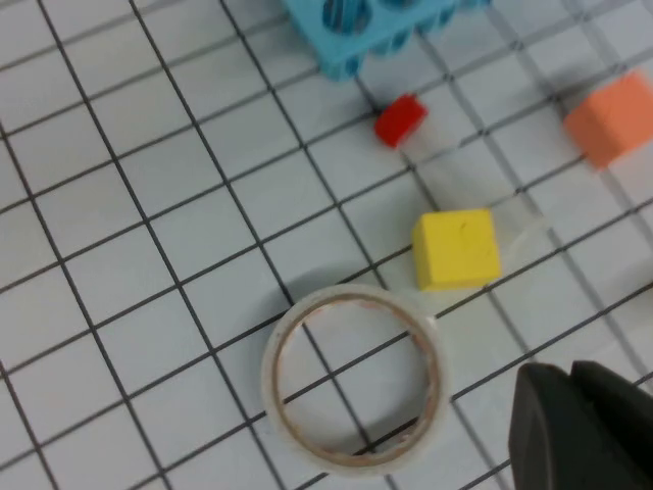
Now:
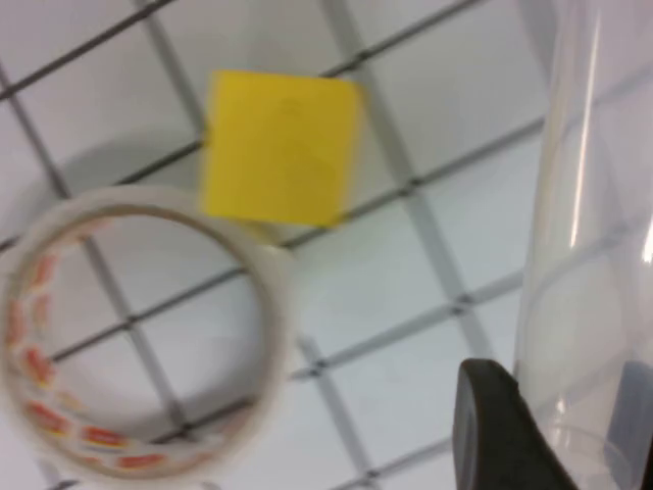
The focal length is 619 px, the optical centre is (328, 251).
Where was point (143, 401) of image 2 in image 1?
[344, 427]
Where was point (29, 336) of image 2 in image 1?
[278, 382]
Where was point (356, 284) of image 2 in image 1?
[469, 342]
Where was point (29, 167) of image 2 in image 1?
[270, 284]
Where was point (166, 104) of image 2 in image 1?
[352, 245]
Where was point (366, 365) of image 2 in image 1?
[481, 393]
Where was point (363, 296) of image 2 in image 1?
[474, 349]
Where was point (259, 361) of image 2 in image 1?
[416, 394]
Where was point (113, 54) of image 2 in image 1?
[323, 220]
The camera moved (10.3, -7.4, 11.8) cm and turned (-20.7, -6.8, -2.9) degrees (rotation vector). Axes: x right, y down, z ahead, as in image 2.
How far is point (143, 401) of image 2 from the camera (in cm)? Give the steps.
Match in image 1: (344, 427)
Lens distortion: small
Without the rotation = (344, 427) rotated by (20.7, 6.8, 2.9) degrees = (414, 202)
Disparity in x = 414 − 143 = 271 px
Pixels from centre = 414 − 328 = 86 px
Depth = (focal length × move right − pixels from centre × move ahead) / disparity = (619 × 10.3 − 86 × 11.8) / 271 = (6375.7 − 1014.8) / 271 = 5360.9 / 271 = 19.8 cm
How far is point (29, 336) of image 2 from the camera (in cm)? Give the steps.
Match in image 1: (278, 382)
Lens distortion: small
Without the rotation = (278, 382) rotated by (20.7, 6.8, 2.9) degrees = (352, 155)
Disparity in x = 352 − 29 = 323 px
Pixels from centre = 352 − 328 = 24 px
Depth = (focal length × move right − pixels from centre × move ahead) / disparity = (619 × 10.3 − 24 × 11.8) / 323 = (6375.7 − 283.2) / 323 = 6092.5 / 323 = 18.9 cm
